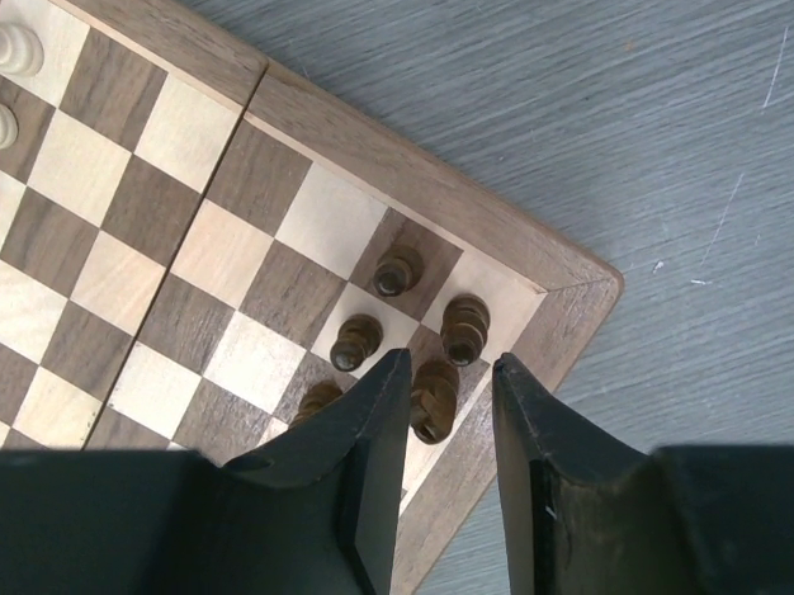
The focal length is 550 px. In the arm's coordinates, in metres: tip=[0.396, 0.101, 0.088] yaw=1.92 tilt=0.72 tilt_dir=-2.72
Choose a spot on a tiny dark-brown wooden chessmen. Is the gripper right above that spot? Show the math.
Tiny dark-brown wooden chessmen: at (467, 319)
Where the gripper would land: (451, 350)
Error right in the image ~ 0.003 m
Error up in the image ~ 0.005 m
Image right, in the arm's axes = (cos(yaw), sin(yaw)) = (cos(1.92), sin(1.92)) = (-0.342, 0.940)
Image up, in the arm's axes = (-sin(yaw), cos(yaw)) = (-0.940, -0.342)
Move = error right * image right + error up * image up = 0.003 * (-0.342, 0.940) + 0.005 * (-0.940, -0.342) = (-0.006, 0.001) m
Target = tip + move = (0.396, 0.101) + (-0.006, 0.001) = (0.390, 0.102) m
Length of the move = sqrt((-0.006)**2 + 0.001**2) = 0.006 m
Lined up (within 0.02 m)? 0.006 < 0.02, so yes
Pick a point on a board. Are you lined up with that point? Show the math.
Board: at (150, 312)
Where the gripper would land: (451, 350)
Error right in the image ~ -0.114 m
Error up in the image ~ 0.004 m
Image right, in the arm's axes = (cos(yaw), sin(yaw)) = (cos(1.92), sin(1.92)) = (-0.342, 0.940)
Image up, in the arm's axes = (-sin(yaw), cos(yaw)) = (-0.940, -0.342)
Move = error right * image right + error up * image up = -0.114 * (-0.342, 0.940) + 0.004 * (-0.940, -0.342) = (0.035, -0.109) m
Target = tip + move = (0.396, 0.101) + (0.035, -0.109) = (0.431, -0.008) m
Length of the move = sqrt(0.035**2 + (-0.109)**2) = 0.114 m
Lined up (within 0.02 m)? 0.114 >= 0.02, so no
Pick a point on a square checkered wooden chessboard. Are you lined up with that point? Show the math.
Square checkered wooden chessboard: at (97, 183)
Where the gripper would land: (451, 350)
Error right in the image ~ -0.128 m
Error up in the image ~ 0.051 m
Image right, in the arm's axes = (cos(yaw), sin(yaw)) = (cos(1.92), sin(1.92)) = (-0.342, 0.940)
Image up, in the arm's axes = (-sin(yaw), cos(yaw)) = (-0.940, -0.342)
Move = error right * image right + error up * image up = -0.128 * (-0.342, 0.940) + 0.051 * (-0.940, -0.342) = (-0.004, -0.138) m
Target = tip + move = (0.396, 0.101) + (-0.004, -0.138) = (0.392, -0.037) m
Length of the move = sqrt((-0.004)**2 + (-0.138)**2) = 0.138 m
Lined up (within 0.02 m)? 0.138 >= 0.02, so no
